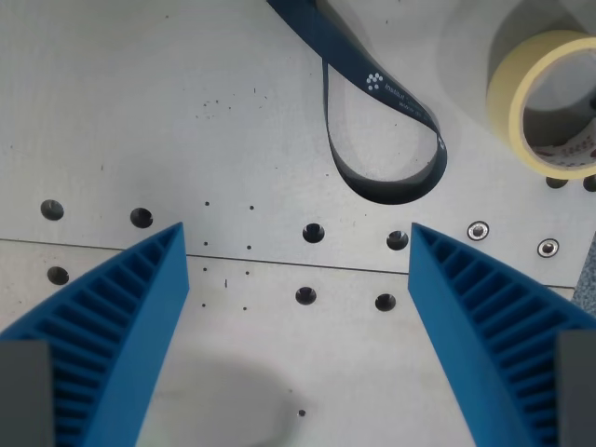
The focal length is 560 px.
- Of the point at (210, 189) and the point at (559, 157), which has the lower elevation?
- the point at (210, 189)
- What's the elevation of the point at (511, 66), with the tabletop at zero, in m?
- 0.021 meters
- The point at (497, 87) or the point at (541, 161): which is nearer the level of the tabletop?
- the point at (497, 87)
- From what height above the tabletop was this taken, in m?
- 0.416 meters
